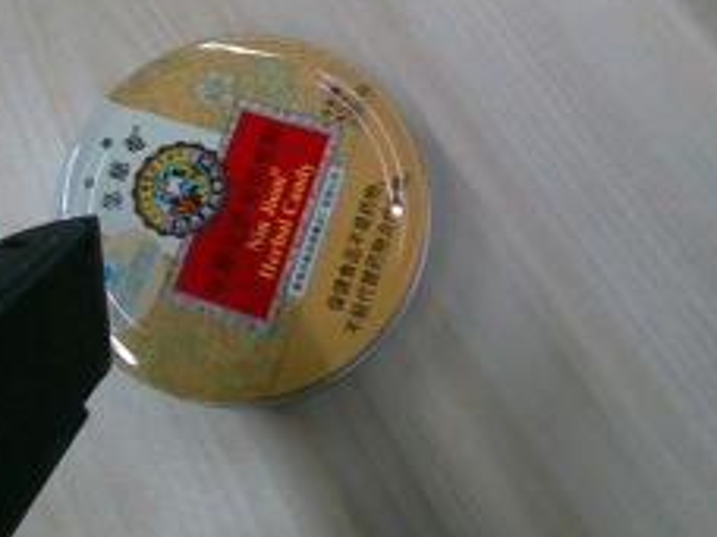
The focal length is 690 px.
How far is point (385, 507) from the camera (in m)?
0.13
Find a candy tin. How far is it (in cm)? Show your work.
Position in the image: (243, 218)
Edges: (189, 49), (317, 387)
Size in pixels = √((317 - 189)² + (387 - 49)²) = 361 px
Physical size ≈ 6.9 cm
Depth = focal length · physical size / size in pixels = 690 · 6.9 / 361 = 13.2 cm
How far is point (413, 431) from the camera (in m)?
0.14
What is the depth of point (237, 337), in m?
0.12
